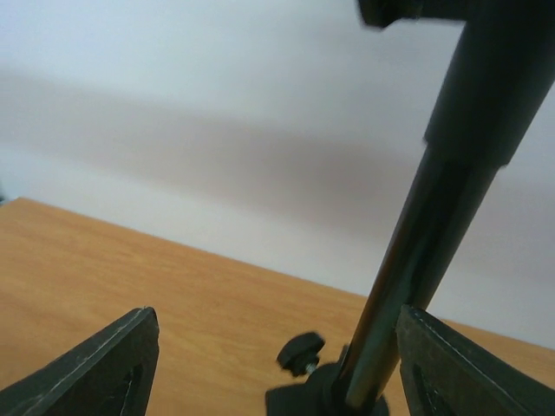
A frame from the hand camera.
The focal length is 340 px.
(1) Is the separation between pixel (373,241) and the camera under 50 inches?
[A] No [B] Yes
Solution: B
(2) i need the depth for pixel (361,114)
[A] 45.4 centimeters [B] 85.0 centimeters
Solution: A
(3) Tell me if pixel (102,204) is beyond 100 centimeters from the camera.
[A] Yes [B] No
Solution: B
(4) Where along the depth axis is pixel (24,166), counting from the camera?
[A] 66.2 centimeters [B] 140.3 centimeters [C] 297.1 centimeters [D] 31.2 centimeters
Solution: A
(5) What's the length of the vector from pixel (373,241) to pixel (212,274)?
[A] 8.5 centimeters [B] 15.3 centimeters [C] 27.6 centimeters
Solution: C
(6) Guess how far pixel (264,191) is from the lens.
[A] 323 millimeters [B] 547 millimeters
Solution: B
